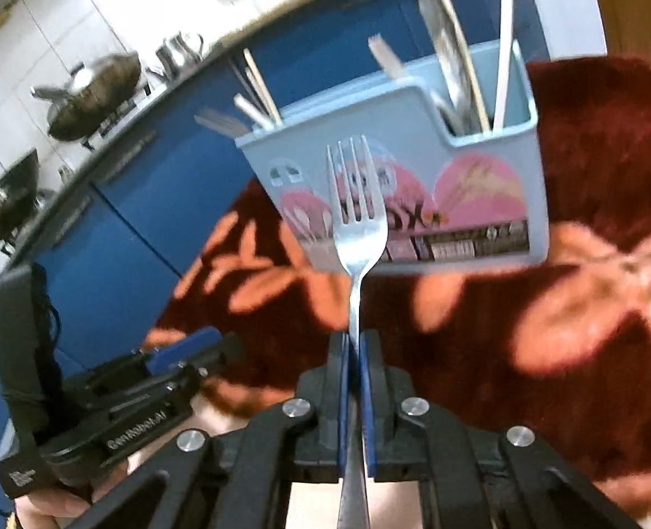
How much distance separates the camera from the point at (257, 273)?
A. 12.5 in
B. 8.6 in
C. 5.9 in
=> A
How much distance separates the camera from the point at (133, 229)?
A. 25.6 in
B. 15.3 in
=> A
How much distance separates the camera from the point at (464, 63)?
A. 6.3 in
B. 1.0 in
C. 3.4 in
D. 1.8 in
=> A
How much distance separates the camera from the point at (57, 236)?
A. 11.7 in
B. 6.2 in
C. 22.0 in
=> C
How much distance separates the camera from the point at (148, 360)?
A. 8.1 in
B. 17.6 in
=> A
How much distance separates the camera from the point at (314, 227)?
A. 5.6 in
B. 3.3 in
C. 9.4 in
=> C
